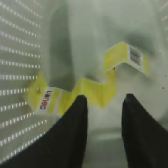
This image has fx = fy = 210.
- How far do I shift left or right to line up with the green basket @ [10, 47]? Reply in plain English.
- Should be 3.0 in left.
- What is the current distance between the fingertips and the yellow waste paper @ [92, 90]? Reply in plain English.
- It's 3.2 in.
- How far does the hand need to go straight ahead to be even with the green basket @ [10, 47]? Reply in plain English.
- Looks like 2.6 in.
